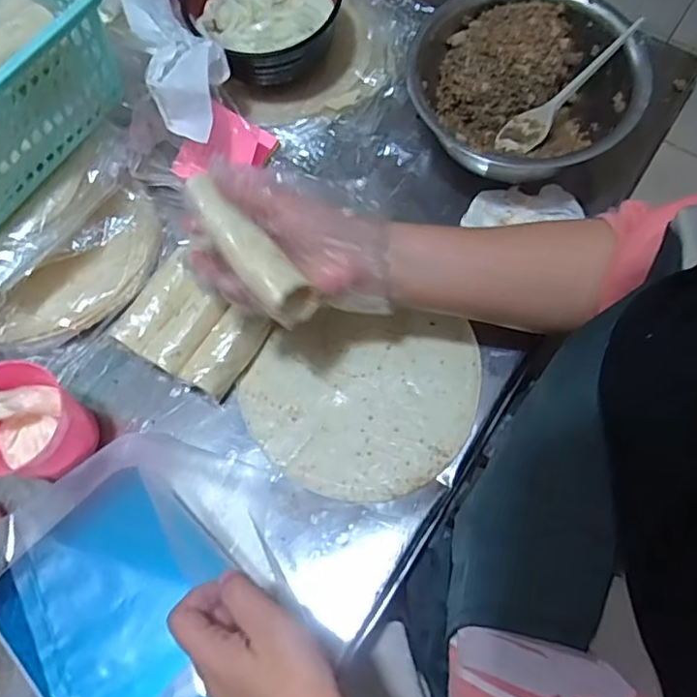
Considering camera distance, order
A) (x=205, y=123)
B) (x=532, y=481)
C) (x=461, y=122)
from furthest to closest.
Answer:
(x=461, y=122) → (x=205, y=123) → (x=532, y=481)

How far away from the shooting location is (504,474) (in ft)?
1.166

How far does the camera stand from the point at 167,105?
1.629 ft

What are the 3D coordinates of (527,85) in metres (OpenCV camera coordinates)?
(0.161, -0.237, 0.536)

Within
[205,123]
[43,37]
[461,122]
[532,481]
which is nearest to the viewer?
[532,481]

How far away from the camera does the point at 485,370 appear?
1.613 feet

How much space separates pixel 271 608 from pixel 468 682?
117mm

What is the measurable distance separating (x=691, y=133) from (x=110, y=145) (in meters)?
1.356

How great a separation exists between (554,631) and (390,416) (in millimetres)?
242

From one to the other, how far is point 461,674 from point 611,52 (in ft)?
1.610

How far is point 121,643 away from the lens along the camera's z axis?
0.420 m

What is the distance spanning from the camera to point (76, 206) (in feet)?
1.624

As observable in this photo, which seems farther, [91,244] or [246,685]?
[91,244]

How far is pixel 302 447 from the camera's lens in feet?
1.579

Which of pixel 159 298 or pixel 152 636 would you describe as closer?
pixel 152 636

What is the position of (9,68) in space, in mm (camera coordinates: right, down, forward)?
(-225, -186, 396)

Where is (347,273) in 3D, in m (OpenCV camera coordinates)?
(-0.001, -0.050, 0.399)

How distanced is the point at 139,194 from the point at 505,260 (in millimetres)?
320

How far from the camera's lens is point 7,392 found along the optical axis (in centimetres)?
42.6

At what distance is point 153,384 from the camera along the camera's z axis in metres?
0.507

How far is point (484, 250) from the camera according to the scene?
1.409ft

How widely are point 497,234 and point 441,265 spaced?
0.049 meters

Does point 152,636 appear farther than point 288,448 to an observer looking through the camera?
No
